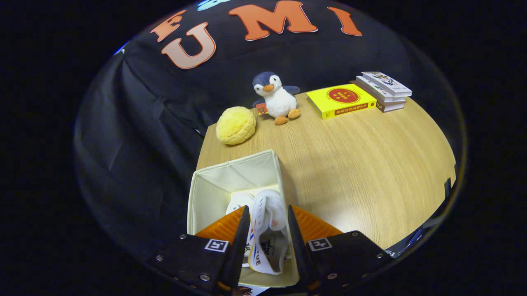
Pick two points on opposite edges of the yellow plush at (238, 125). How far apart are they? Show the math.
Real size ≈ 14.5 cm
Endpoints: (216, 125), (255, 125)
Size in pixels = 255 - 216 = 39 px
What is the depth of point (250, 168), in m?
0.264
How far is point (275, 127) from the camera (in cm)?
51.5
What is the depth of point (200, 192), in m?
0.255
